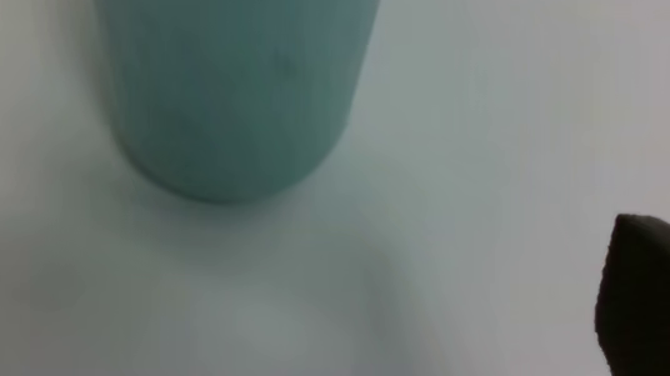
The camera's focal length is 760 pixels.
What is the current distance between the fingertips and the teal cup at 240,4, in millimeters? around 56 millimeters
